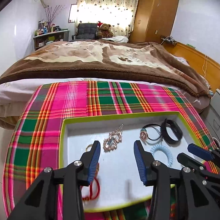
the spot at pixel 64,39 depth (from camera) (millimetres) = 1609
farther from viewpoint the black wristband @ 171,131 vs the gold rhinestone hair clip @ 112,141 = black wristband
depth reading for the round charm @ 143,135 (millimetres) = 194
